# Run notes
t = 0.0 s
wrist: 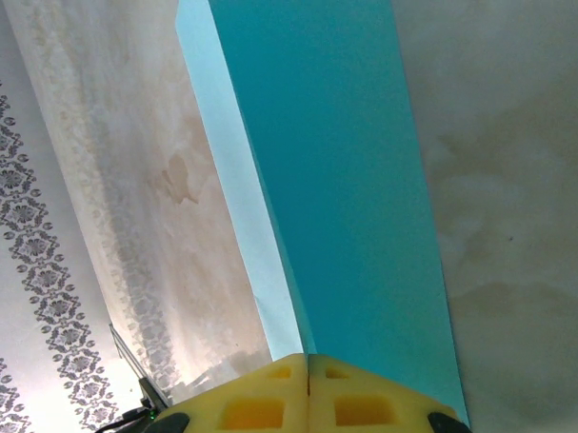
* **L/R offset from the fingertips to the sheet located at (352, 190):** 10 mm to the right
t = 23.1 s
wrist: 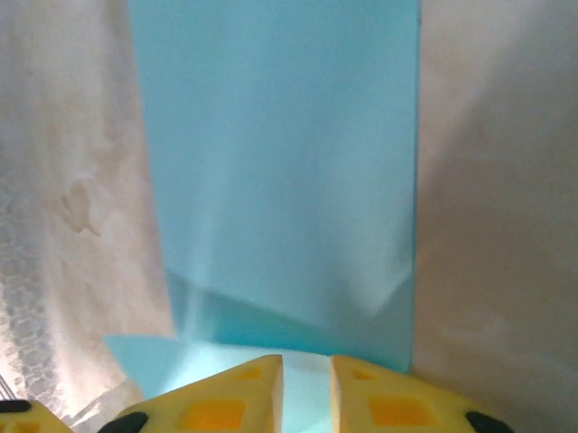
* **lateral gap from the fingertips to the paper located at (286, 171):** 5 mm to the left
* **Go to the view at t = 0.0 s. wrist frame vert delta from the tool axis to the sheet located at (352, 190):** 43 mm up
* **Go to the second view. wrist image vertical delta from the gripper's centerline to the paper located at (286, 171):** 45 mm up
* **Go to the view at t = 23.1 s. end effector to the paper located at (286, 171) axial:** 23 mm
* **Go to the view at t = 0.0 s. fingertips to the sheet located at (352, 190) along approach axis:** 14 mm
